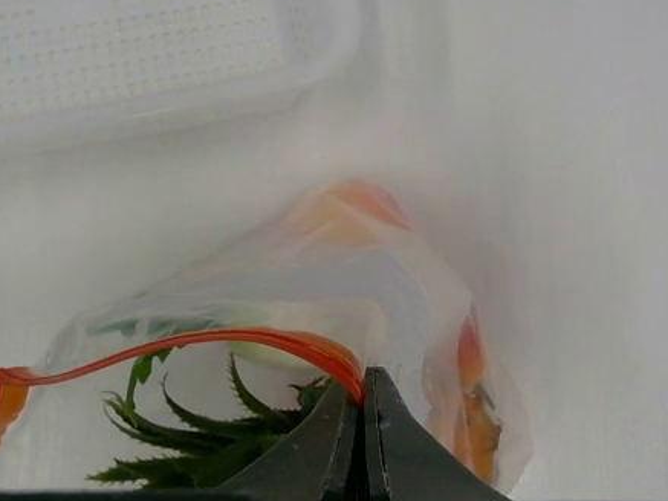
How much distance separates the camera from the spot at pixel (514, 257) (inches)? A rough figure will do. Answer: 16 in
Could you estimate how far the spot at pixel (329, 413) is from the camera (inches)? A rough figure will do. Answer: 4 in
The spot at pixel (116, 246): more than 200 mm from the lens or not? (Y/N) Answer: Y
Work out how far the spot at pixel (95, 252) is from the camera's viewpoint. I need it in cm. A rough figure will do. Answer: 40 cm
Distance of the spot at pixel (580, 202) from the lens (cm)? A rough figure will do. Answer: 40 cm
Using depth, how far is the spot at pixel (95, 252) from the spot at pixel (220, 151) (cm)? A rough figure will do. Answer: 10 cm
